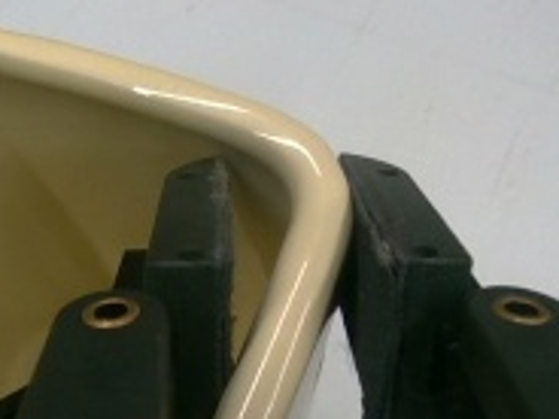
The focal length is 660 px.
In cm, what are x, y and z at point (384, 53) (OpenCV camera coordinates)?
(3.8, -5.7, 24.8)

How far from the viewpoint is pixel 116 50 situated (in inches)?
9.61

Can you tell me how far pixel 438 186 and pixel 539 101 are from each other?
5.4cm

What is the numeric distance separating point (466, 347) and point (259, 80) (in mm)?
177

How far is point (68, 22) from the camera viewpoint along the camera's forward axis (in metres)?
0.25

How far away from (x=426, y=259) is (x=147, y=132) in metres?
0.05

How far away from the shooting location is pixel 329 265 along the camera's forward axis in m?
0.08

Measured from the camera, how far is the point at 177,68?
9.46 inches

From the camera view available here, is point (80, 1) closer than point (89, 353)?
No

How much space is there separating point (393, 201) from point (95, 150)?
4.8 cm

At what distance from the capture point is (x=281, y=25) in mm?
254

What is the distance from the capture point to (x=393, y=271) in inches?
3.09

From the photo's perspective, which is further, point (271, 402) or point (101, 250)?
point (101, 250)

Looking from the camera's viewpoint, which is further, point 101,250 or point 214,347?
point 101,250

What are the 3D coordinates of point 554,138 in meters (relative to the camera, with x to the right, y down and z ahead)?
(0.093, -0.024, 0.230)

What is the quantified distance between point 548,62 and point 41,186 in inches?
7.87

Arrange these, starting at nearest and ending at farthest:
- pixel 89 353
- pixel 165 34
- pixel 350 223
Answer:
pixel 89 353
pixel 350 223
pixel 165 34

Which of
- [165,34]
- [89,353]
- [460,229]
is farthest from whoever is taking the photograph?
[165,34]

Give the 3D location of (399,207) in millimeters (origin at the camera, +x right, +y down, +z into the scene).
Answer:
(16, 0, 91)

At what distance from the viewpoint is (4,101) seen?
103mm

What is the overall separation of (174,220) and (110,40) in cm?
18.0

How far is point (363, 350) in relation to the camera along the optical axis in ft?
0.28

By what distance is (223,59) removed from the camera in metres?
0.24
